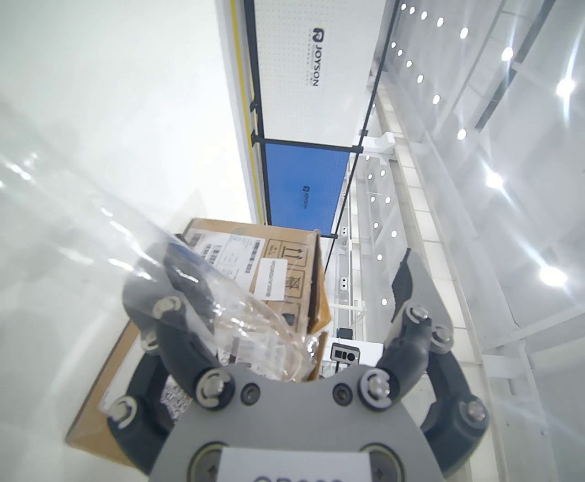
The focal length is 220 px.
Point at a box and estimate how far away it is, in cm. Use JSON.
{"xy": [305, 306], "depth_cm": 21.0}
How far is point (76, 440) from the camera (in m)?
0.136
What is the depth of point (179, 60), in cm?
21.0
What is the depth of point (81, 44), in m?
0.118
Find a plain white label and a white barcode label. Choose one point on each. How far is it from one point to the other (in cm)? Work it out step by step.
Plain white label: at (271, 280), depth ≈ 22.6 cm
White barcode label: at (234, 255), depth ≈ 24.6 cm
Gap across the image ≈ 5.0 cm
Depth gap = 24.6 - 22.6 = 2.0 cm
Total distance = sqrt(gap across the image^2 + depth gap^2) = sqrt(5.0^2 + 2.0^2) = 5.4 cm
